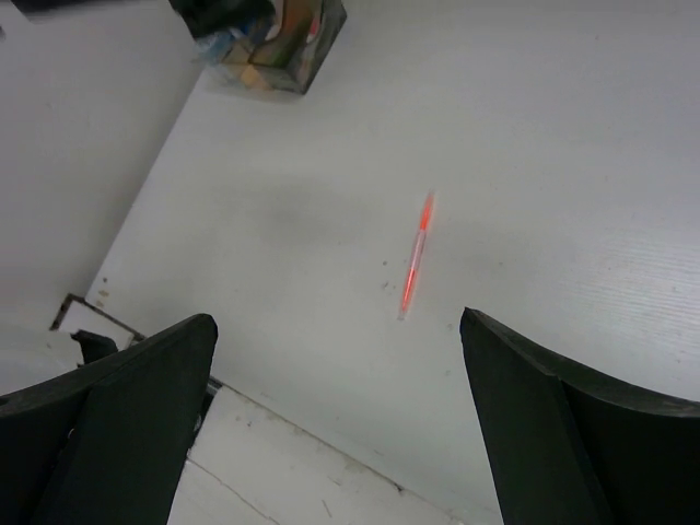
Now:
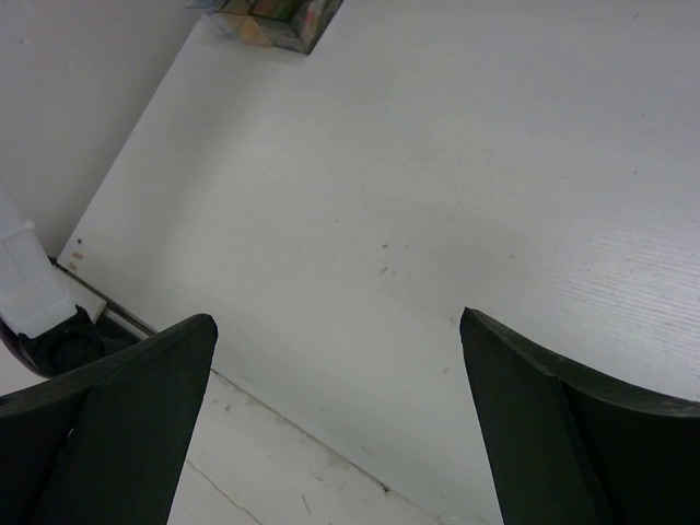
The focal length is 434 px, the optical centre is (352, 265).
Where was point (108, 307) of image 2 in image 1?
[136, 339]
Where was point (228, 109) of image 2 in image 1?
[234, 149]
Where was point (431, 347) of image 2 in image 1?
[433, 352]
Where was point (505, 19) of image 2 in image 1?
[480, 49]
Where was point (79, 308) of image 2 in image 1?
[108, 340]
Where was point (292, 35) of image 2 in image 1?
[289, 78]
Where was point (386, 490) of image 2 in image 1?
[400, 489]
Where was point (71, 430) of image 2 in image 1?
on the gripper
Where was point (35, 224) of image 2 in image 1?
[64, 267]
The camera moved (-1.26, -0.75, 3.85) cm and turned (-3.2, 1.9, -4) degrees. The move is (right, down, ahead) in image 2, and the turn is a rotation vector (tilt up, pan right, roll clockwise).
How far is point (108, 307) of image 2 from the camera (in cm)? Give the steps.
Match in image 1: (136, 339)
Lens distortion: small
With the camera's turn undone = (136, 339) rotated by (3.2, -1.9, 4) degrees = (115, 299)
Disparity in y = 299 - 307 = -8 px, too small to triangulate
Depth by eye ≈ 61.0 cm
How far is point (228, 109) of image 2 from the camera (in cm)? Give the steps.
Match in image 1: (234, 149)
Lens distortion: small
With the camera's turn undone = (234, 149) rotated by (3.2, -1.9, 4) degrees = (226, 113)
Disparity in y = 113 - 109 = 4 px, too small to triangulate
Depth by eye ≈ 64.0 cm
